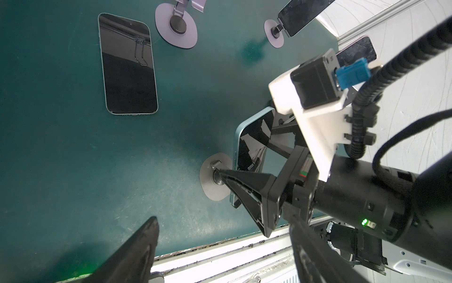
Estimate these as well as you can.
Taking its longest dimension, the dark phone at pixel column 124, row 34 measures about 6 inches.
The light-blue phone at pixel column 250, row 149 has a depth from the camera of 8 inches.
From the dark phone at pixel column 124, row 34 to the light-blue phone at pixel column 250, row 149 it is 10 inches.
